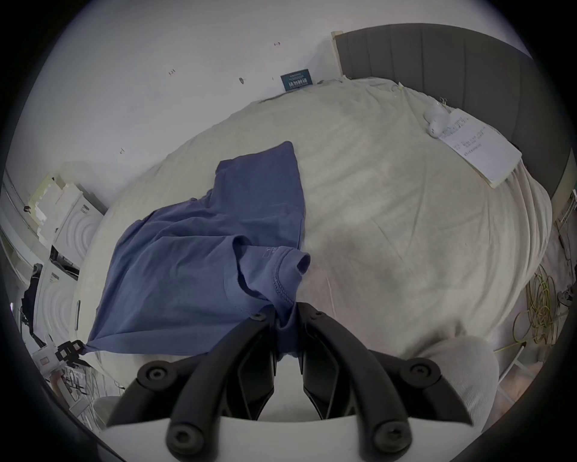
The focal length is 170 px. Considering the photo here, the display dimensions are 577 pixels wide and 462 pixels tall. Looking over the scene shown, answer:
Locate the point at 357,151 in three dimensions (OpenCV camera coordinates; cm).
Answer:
(12.4, -14.4, 27.2)

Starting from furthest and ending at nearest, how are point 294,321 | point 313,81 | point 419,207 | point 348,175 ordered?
point 313,81
point 348,175
point 419,207
point 294,321

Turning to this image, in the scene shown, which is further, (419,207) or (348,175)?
(348,175)

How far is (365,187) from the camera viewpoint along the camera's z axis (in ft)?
0.748

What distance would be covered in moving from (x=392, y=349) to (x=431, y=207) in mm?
184

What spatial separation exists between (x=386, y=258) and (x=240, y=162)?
0.318 m

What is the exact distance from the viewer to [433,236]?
160 mm

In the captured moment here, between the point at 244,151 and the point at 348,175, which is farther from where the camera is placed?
the point at 244,151

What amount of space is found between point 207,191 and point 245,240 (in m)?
0.205

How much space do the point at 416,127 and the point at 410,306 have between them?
0.371 meters

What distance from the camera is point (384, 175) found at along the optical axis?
0.229 metres

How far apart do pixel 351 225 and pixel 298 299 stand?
0.359ft

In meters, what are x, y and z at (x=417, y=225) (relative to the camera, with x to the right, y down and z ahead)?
(0.160, -0.007, 0.174)

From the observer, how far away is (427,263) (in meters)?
0.148

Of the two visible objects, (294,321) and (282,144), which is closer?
(294,321)

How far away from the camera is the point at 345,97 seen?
435 millimetres

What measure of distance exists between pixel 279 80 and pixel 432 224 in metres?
1.111

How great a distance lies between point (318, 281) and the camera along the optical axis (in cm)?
18.0

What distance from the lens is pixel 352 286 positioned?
16.6 centimetres

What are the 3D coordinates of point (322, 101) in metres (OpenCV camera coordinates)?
(0.113, -0.436, 0.460)

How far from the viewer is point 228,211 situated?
0.270m

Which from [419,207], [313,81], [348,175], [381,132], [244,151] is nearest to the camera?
[419,207]

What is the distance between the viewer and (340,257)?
0.614ft
